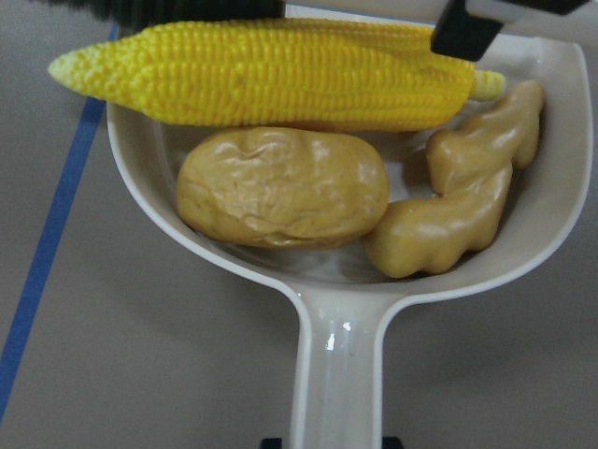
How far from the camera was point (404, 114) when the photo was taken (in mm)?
206

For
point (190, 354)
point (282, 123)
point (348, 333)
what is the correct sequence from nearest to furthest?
point (348, 333) < point (282, 123) < point (190, 354)

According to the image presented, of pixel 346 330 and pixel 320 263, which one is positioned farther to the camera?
pixel 320 263

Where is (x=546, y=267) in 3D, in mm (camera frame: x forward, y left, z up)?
(234, -133, -22)

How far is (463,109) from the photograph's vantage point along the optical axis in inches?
9.35

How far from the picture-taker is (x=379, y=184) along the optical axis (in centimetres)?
19.0

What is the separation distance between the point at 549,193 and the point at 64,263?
0.246 metres

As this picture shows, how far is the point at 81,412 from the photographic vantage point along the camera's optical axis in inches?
8.30

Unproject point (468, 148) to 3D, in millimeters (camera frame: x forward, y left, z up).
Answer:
(212, -83, 38)

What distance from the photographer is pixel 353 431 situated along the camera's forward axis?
150 mm

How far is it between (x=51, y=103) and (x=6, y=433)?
167 millimetres

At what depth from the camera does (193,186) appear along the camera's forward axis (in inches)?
6.93

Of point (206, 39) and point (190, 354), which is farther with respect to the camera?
point (190, 354)

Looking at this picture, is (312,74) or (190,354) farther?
(190,354)

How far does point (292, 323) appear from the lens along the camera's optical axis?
0.222 m

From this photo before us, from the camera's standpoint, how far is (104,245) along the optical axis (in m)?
0.223

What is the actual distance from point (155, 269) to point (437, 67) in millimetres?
169

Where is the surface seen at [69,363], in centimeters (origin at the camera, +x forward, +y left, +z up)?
(21.4, 11.3, -6.7)

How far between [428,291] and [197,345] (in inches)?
4.55

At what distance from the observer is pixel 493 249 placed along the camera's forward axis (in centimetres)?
21.4

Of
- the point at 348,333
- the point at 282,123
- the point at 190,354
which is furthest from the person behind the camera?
the point at 190,354

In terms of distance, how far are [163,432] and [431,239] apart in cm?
15.9

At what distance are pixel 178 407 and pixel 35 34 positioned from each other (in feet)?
0.699
